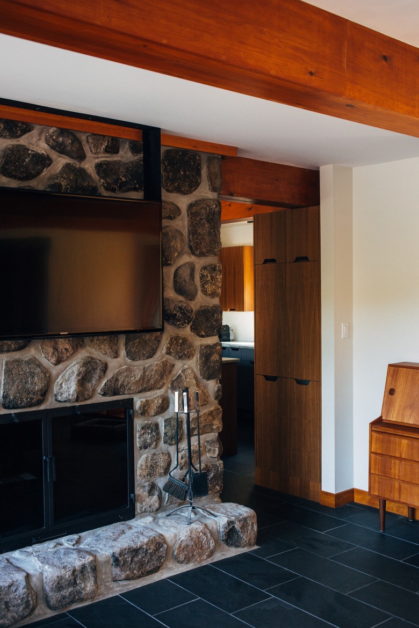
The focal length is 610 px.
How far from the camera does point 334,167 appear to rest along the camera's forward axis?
14.4ft

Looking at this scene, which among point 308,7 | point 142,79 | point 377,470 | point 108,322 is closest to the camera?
point 308,7

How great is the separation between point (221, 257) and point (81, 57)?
562 centimetres

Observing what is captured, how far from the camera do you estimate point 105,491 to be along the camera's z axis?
11.0ft

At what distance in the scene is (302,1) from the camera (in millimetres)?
2105

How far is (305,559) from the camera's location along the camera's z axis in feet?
11.4

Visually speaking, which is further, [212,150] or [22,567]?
[212,150]

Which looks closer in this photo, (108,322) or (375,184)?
(108,322)

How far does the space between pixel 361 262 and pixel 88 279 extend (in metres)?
2.19

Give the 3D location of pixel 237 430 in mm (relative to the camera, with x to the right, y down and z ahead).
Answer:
(310, 1286, 6738)

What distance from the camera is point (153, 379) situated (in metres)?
3.48

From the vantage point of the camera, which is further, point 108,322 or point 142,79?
point 108,322

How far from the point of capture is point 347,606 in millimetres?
2941

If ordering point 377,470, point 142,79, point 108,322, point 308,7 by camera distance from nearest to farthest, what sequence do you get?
point 308,7
point 142,79
point 108,322
point 377,470

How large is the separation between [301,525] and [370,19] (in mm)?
3025

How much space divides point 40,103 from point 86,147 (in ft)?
1.19

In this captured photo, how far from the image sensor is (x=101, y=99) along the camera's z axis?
288cm

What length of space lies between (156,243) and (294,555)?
1.95 metres

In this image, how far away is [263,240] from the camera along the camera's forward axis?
15.8 feet

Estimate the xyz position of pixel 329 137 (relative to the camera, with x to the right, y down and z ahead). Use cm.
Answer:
(70, -104, 358)

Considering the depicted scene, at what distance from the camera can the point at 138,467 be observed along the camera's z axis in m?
3.44

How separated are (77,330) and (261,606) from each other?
1615 mm

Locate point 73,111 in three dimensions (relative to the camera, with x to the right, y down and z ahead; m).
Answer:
(-0.68, -1.01, 3.07)
